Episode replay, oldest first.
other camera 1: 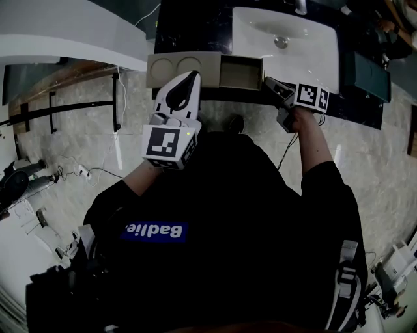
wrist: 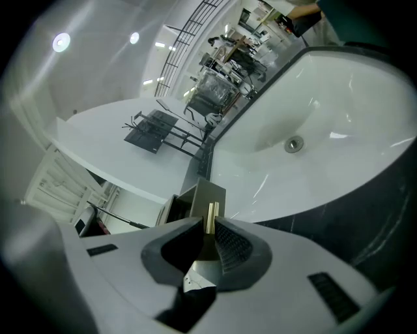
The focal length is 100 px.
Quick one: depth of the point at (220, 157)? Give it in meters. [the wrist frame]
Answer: 0.33
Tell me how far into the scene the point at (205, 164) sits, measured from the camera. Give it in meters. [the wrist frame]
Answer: 0.33
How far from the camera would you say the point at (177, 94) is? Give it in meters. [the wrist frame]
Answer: 4.72
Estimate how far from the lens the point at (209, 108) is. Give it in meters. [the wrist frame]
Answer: 2.56
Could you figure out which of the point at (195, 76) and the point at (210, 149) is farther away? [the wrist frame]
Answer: point at (195, 76)
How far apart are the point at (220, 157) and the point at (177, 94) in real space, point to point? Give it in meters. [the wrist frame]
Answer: 6.32
